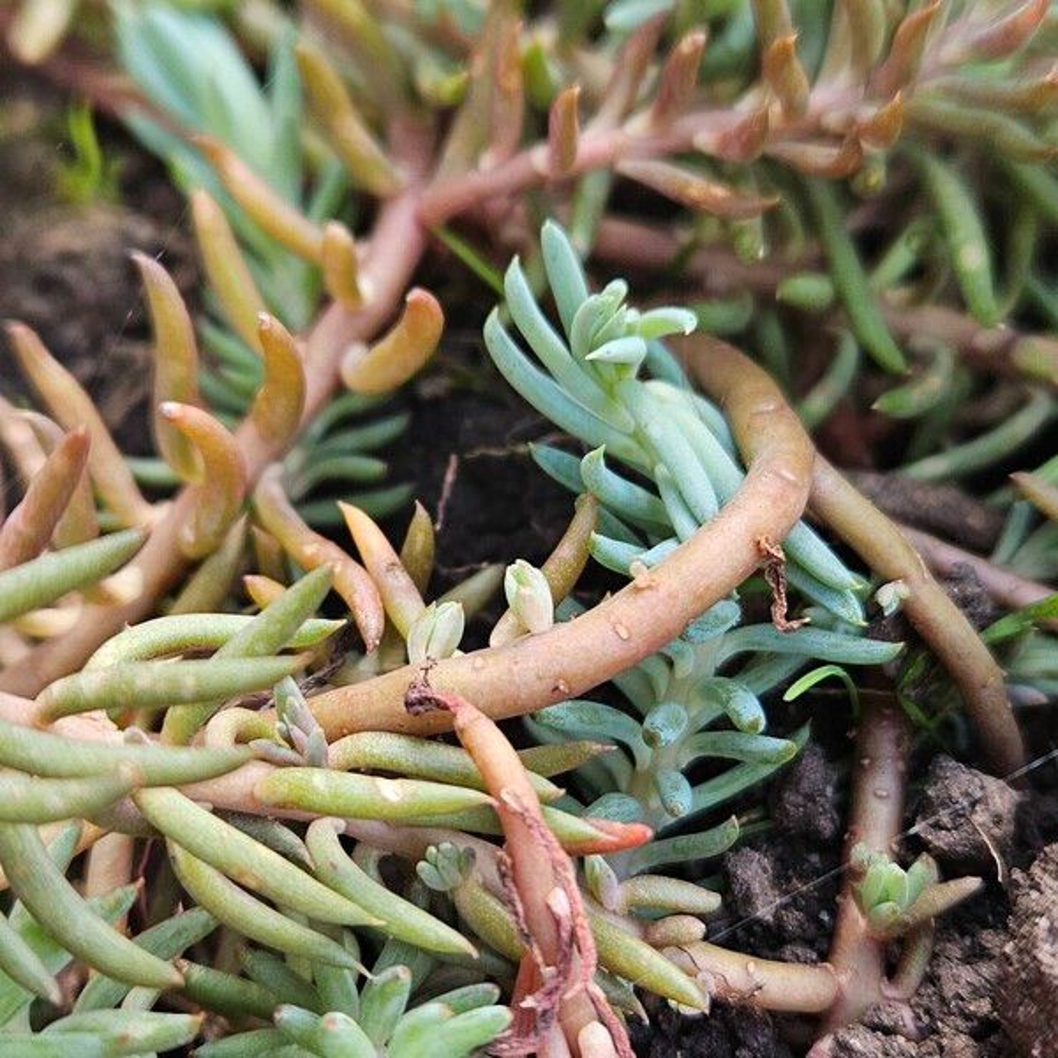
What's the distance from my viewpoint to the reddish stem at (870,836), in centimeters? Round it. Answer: Roughly 18 centimeters.
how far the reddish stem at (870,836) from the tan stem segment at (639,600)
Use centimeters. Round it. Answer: Around 3 centimeters.
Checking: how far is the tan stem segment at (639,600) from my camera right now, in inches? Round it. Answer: 6 inches.
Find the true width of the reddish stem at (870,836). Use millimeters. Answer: I'd estimate 4 millimeters.
